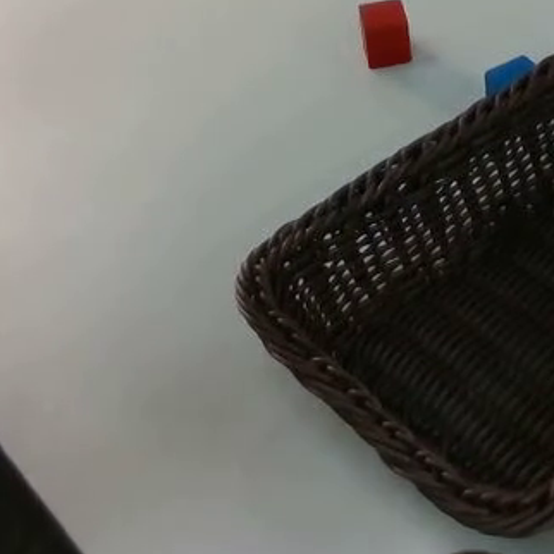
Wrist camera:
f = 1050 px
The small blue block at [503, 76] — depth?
24.3 inches
